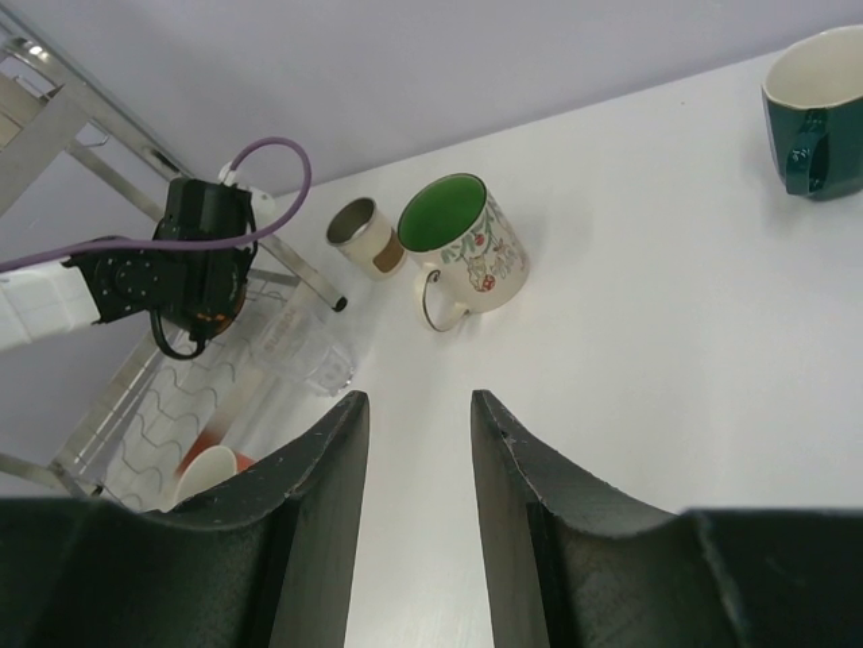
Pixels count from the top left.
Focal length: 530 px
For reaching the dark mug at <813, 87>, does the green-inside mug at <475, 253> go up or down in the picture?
up
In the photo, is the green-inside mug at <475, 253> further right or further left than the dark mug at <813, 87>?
left
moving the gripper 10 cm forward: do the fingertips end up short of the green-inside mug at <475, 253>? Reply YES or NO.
YES
